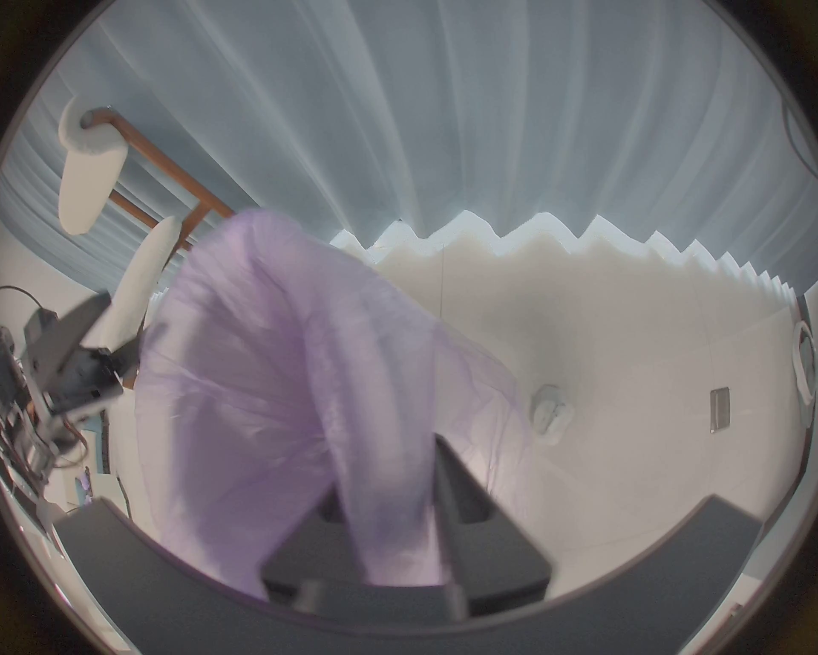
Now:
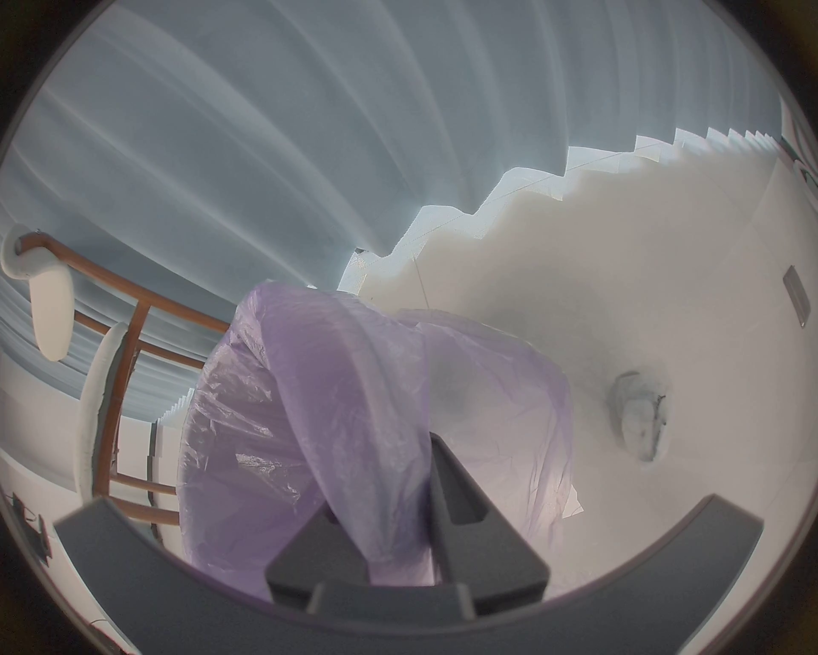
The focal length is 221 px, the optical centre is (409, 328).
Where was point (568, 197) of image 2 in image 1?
[575, 254]
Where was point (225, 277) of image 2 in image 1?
[280, 202]
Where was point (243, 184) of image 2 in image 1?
[337, 138]
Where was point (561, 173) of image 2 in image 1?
[579, 234]
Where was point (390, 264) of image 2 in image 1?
[423, 245]
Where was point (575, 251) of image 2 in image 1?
[555, 297]
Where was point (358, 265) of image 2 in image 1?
[395, 232]
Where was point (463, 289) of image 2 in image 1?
[471, 289]
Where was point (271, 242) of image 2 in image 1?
[340, 194]
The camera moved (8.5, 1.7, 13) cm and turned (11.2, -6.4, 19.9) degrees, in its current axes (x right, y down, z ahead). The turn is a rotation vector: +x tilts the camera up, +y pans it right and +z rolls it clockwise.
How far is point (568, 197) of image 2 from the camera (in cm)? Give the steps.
In image 1: (575, 254)
Lens distortion: too large to triangulate
Estimated depth ≈ 32.3 cm
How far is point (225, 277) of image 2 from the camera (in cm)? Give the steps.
In image 1: (280, 202)
Lens distortion: too large to triangulate
Estimated depth ≈ 41.8 cm
